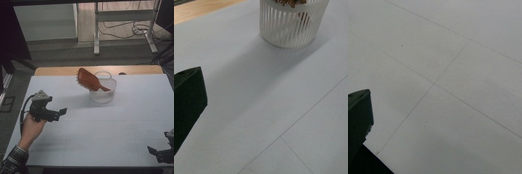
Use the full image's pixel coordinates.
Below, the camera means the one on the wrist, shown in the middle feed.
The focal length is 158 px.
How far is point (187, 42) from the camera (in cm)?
29.0
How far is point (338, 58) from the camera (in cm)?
30.9
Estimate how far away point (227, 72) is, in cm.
26.1
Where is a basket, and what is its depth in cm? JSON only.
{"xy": [291, 22], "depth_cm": 25.3}
